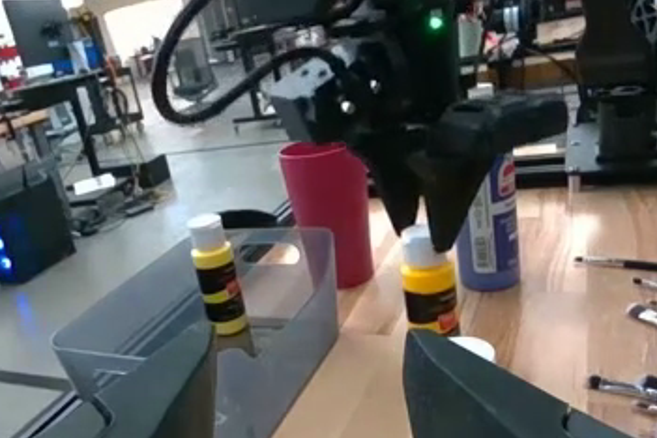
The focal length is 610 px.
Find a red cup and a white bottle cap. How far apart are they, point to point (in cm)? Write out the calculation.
Red cup: pixel (321, 167), depth ≈ 51.1 cm
White bottle cap: pixel (212, 234), depth ≈ 35.8 cm
Gap in the image plane ≈ 10.1 cm
Depth gap = 51.1 − 35.8 = 15.3 cm
Total distance = √(gap in the image plane² + depth gap²) = √(10.1² + 15.3²) = 18.3 cm
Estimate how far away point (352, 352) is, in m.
0.45
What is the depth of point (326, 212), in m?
0.53
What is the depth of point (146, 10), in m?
5.11
